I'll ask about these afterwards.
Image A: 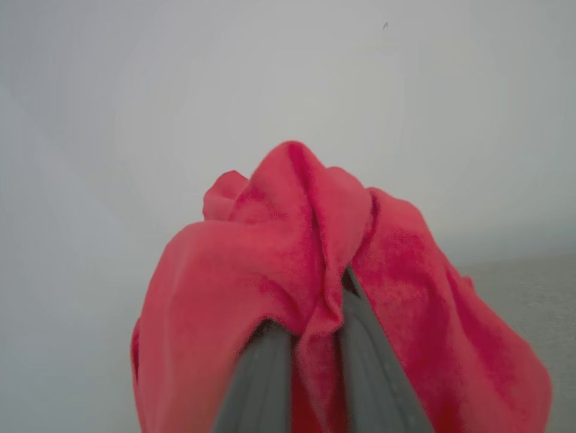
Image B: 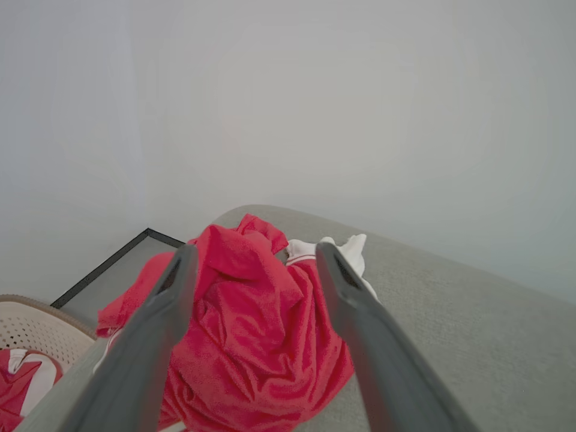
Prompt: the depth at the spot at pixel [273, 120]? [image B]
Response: 53.6 cm

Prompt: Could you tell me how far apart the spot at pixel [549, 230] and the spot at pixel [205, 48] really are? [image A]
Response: 64.0 cm

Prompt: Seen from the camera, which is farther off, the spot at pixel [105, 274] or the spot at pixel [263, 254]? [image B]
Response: the spot at pixel [105, 274]

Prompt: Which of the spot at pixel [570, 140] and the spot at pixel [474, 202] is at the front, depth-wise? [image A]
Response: the spot at pixel [570, 140]

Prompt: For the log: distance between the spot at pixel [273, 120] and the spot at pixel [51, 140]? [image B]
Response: 40.5 cm

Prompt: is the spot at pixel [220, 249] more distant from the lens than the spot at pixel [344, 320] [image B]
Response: yes

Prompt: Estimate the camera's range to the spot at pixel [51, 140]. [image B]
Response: 48.1 cm

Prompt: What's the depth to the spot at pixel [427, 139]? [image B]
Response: 47.3 cm

